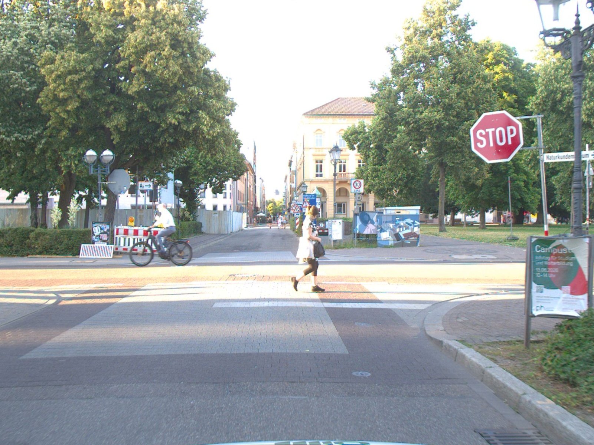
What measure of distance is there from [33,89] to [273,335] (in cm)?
1990

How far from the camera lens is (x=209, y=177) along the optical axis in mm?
48207

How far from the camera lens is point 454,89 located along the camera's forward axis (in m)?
35.8

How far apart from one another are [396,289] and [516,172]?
36016 mm

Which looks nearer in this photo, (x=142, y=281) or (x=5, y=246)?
(x=142, y=281)

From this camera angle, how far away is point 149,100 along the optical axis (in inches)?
989

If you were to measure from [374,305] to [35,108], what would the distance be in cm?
2057

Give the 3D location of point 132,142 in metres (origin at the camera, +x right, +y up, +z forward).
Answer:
(-7.09, 3.26, 25.71)

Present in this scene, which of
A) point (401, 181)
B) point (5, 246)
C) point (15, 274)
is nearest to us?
point (15, 274)

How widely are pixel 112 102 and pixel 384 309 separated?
18.6 m

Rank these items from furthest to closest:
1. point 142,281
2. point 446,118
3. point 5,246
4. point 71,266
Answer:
point 446,118, point 5,246, point 71,266, point 142,281

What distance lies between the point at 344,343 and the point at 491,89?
33750 mm

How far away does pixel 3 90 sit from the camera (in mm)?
25080

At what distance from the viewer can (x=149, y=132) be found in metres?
25.2

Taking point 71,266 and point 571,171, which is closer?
point 71,266

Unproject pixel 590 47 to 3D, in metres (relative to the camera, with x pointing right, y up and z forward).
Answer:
(3.11, 1.77, 6.38)

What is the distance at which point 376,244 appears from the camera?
26925mm

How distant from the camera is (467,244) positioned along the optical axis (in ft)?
90.2

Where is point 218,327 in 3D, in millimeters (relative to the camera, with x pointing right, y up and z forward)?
(-1085, -1385, 8289)

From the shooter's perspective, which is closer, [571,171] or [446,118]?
[571,171]

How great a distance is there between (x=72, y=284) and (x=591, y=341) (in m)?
11.6

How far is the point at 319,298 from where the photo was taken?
1104 cm

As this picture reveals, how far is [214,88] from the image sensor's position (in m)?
25.8
